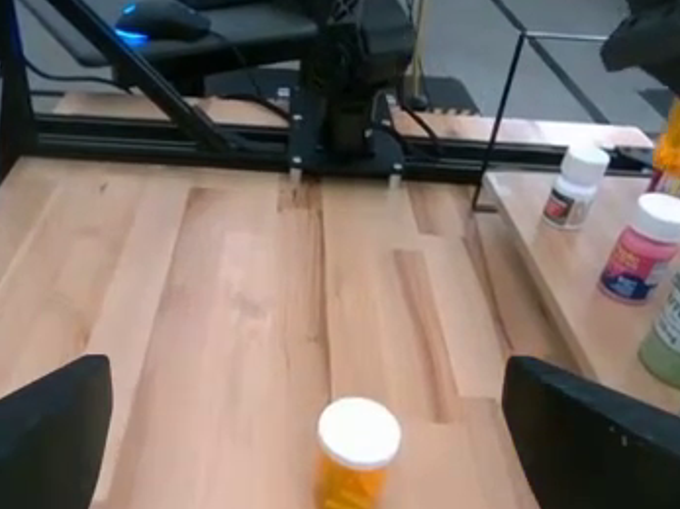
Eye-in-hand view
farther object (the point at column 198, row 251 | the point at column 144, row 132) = the point at column 144, row 132
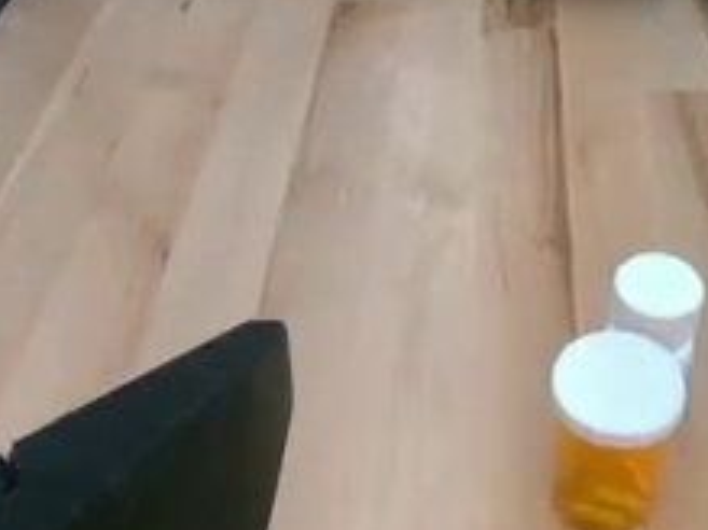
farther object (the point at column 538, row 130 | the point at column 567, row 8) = the point at column 567, row 8
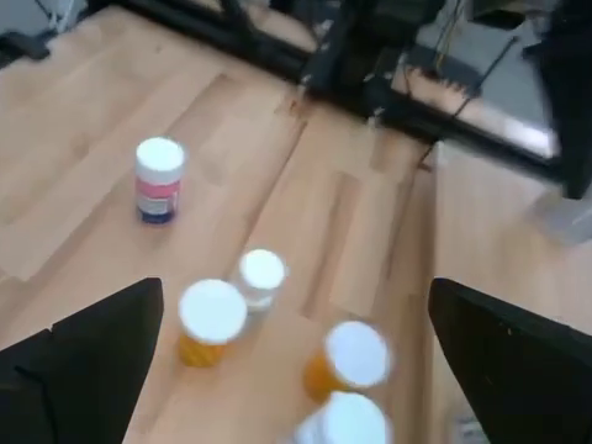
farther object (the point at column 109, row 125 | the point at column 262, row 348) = the point at column 109, row 125
